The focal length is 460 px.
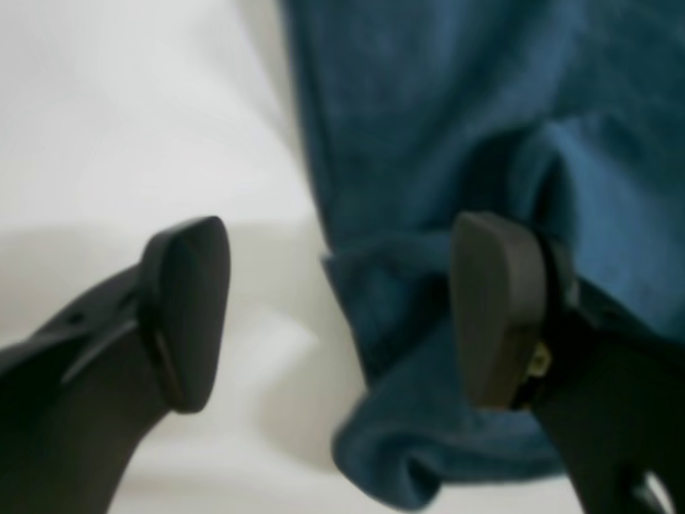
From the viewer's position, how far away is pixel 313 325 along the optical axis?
0.185 meters

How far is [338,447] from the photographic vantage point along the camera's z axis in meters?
0.188

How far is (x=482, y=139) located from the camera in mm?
162

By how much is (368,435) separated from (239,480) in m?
0.071

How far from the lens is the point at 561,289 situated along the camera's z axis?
76 millimetres

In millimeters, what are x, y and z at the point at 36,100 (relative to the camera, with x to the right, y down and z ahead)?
(-122, -62, 185)

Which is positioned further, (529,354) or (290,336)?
(290,336)

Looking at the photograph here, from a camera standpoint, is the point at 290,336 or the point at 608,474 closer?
the point at 608,474

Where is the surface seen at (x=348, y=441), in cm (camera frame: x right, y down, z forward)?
(0.2, 7.6, 18.5)

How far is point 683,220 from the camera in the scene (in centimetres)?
16.5

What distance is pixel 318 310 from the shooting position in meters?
0.183

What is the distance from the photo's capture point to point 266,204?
6.98 inches

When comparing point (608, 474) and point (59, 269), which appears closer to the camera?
point (608, 474)

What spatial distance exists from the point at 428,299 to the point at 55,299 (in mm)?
162

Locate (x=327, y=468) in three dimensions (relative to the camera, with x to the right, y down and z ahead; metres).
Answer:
(-0.007, 0.093, 0.197)

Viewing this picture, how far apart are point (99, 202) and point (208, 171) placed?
0.050 meters

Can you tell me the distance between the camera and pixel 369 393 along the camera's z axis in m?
0.183

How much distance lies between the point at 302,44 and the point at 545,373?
135mm

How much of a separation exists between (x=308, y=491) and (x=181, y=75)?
0.181m

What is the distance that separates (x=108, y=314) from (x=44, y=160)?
14.5 centimetres

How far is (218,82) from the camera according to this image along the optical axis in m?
0.171
